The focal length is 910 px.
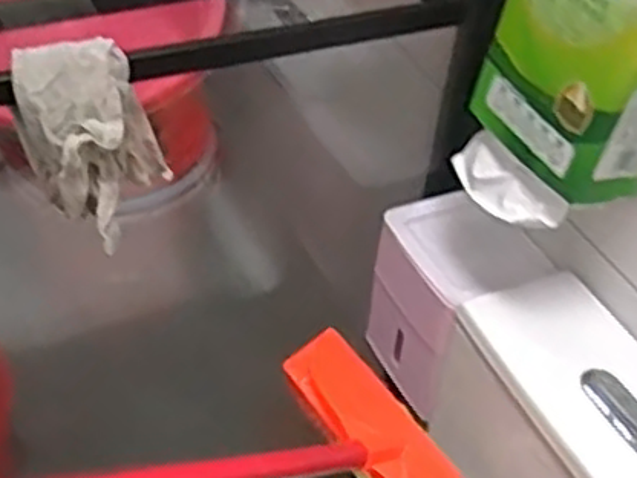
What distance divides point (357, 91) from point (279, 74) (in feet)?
0.37

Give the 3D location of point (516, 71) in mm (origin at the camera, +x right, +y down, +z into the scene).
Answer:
(174, -147, 801)

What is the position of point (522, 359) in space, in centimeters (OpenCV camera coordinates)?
(19.9, 11.7, 89.0)

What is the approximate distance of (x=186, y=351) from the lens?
1436 millimetres

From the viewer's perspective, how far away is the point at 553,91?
77.1 cm

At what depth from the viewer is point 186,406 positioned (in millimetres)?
1434

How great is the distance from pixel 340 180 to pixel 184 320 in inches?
14.32

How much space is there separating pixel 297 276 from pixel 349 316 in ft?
0.37

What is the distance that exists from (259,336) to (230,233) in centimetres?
16.4

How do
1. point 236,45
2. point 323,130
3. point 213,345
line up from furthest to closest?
point 213,345, point 323,130, point 236,45

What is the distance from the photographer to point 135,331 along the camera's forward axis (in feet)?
4.82

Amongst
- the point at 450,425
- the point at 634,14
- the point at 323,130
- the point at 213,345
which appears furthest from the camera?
the point at 213,345

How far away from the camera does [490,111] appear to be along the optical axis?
0.85 meters

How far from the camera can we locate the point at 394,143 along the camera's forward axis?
1.22 metres

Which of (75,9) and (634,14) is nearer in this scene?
(634,14)

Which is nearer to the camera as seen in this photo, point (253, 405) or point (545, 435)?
point (545, 435)

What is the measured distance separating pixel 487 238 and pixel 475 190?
0.15 metres

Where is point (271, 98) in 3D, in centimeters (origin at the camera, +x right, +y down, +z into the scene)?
(-6.6, -19.8, 128.5)

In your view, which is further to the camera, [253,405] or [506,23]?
[253,405]

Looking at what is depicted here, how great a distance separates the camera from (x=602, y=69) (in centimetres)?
72.9

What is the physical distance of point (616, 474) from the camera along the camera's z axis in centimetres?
81.2

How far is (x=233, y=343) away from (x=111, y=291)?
0.906 ft

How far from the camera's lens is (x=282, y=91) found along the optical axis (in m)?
1.27
